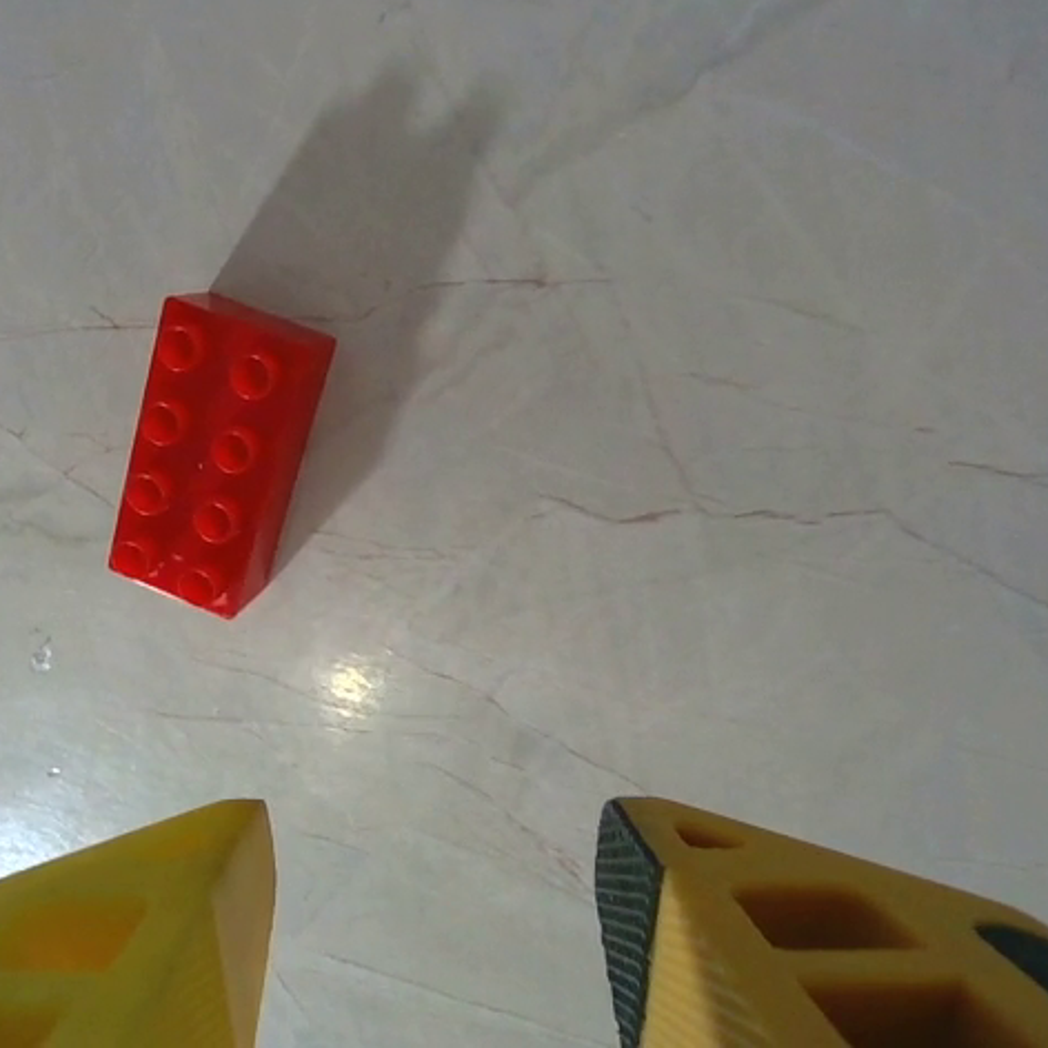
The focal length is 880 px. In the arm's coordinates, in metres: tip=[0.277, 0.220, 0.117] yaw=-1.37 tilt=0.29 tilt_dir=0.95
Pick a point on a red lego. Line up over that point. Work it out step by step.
Red lego: at (238, 371)
Going straight down, the gripper lands at: (528, 559)
Gap right in the image: about -0.053 m
Gap up in the image: about 0.044 m
Image right, in the arm's axes = (cos(yaw), sin(yaw)) = (cos(-1.37), sin(-1.37)) = (0.199, -0.980)
Image up, in the arm's axes = (-sin(yaw), cos(yaw)) = (0.980, 0.199)
Move = gap right * image right + gap up * image up = -0.053 * (0.199, -0.980) + 0.044 * (0.980, 0.199) = (0.033, 0.061) m
New position = tip + move = (0.277, 0.220) + (0.033, 0.061) = (0.310, 0.281) m
Distance to move = sqrt(0.033^2 + 0.061^2) = 0.069 m
Lined up to begin with (within 0.02 m)? 0.069 >= 0.02, so no
